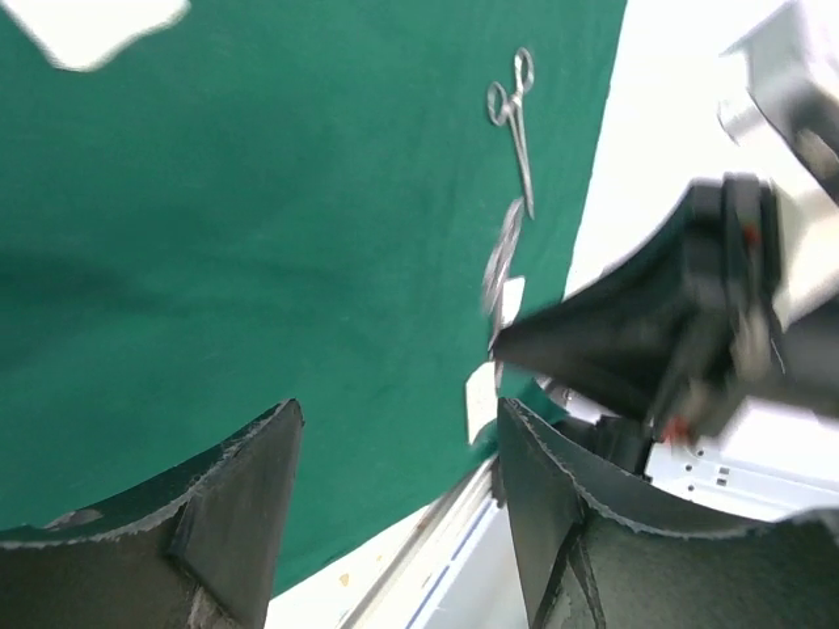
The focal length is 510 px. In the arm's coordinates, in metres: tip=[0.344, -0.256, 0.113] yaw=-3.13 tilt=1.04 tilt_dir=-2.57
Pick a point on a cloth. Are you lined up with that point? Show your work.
Cloth: at (254, 209)
Spot straight below the gripper: (197, 327)
Offset right in the picture ≈ 0.032 m
Offset up in the picture ≈ 0.043 m
Picture right, in the arm's axes = (cos(yaw), sin(yaw)) = (cos(-3.13), sin(-3.13)) = (-1.000, -0.012)
Picture up, in the arm's axes = (-sin(yaw), cos(yaw)) = (0.012, -1.000)
Move = offset right × picture right + offset up × picture up = 0.032 × (-1.000, -0.012) + 0.043 × (0.012, -1.000) = (-0.031, -0.043) m
Target = tip + move = (0.344, -0.256) + (-0.031, -0.043) = (0.313, -0.299) m
Distance to move = √((-0.031)² + (-0.043)²) = 0.053 m
Lined up (within 0.02 m)? 0.053 ≥ 0.02, so no
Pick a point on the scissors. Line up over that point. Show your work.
Scissors: at (505, 108)
Spot straight below the gripper: (197, 327)
Offset right in the picture ≈ 0.262 m
Offset up in the picture ≈ 0.087 m
Picture right, in the arm's axes = (cos(yaw), sin(yaw)) = (cos(-3.13), sin(-3.13)) = (-1.000, -0.012)
Picture up, in the arm's axes = (-sin(yaw), cos(yaw)) = (0.012, -1.000)
Move = offset right × picture right + offset up × picture up = 0.262 × (-1.000, -0.012) + 0.087 × (0.012, -1.000) = (-0.261, -0.090) m
Target = tip + move = (0.344, -0.256) + (-0.261, -0.090) = (0.083, -0.346) m
Distance to move = √((-0.261)² + (-0.090)²) = 0.276 m
Already lined up (within 0.02 m)? 0.276 ≥ 0.02, so no
